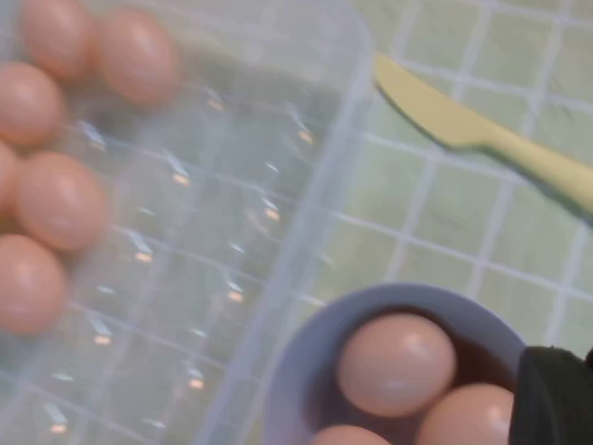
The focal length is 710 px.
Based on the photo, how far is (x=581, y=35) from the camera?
383 millimetres

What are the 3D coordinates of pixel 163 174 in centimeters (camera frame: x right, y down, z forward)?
(-7.4, -2.7, 40.1)

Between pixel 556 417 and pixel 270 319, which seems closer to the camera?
pixel 556 417

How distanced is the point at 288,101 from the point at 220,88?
43 millimetres

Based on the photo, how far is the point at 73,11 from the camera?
420 mm

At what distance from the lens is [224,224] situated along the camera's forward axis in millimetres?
381

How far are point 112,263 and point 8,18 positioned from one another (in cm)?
18.1

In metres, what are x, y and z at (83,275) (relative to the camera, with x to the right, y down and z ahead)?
(-0.114, 0.029, 0.387)

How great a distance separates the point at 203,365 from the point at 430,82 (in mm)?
193

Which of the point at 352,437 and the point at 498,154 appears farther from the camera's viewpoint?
the point at 498,154

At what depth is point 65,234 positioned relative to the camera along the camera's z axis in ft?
1.202

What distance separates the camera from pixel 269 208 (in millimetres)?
380

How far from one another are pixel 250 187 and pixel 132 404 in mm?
128

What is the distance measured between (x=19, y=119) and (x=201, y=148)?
100 millimetres

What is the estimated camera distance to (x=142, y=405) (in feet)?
1.160

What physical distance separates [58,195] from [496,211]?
0.716 feet

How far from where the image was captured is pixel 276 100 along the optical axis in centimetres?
40.6

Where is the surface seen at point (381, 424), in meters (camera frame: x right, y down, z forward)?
(0.039, 0.092, 0.323)

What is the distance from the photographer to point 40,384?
1.212 ft

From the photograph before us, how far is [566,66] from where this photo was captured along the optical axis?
37.7cm

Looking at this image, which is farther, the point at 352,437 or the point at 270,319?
the point at 270,319

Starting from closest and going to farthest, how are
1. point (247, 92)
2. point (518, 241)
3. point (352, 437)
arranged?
point (352, 437), point (518, 241), point (247, 92)

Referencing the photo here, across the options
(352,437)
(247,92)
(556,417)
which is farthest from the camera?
(247,92)
